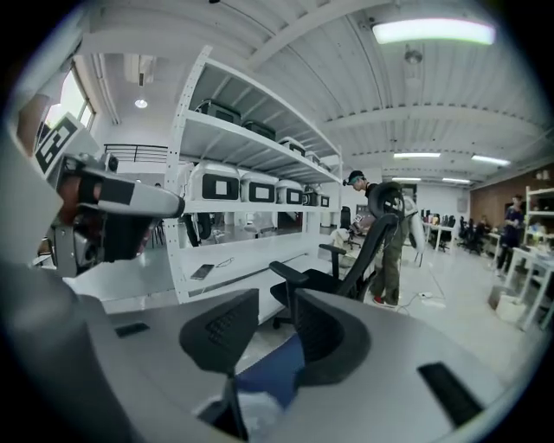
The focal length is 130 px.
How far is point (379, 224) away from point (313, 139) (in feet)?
4.606

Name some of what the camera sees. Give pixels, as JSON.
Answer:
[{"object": "cloth", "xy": [259, 418]}]

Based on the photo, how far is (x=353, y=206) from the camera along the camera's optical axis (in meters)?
4.826

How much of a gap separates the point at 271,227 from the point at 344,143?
3071 mm

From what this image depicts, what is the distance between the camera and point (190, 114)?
422mm

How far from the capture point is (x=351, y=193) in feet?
15.738

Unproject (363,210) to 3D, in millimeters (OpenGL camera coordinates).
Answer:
(3358, 433, -4564)

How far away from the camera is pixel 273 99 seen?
2.519 ft

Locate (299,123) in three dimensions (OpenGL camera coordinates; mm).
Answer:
(212, 952, -1079)

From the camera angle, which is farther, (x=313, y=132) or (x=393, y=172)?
(x=393, y=172)

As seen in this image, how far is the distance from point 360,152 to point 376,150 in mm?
525

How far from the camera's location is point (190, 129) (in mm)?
519

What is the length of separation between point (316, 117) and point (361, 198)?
11.971 feet

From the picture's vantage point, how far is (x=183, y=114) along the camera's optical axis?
1.306ft

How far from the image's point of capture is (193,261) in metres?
0.731

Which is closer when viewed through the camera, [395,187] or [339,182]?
[395,187]

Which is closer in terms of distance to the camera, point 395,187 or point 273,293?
point 395,187

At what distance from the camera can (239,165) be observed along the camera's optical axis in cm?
123.4
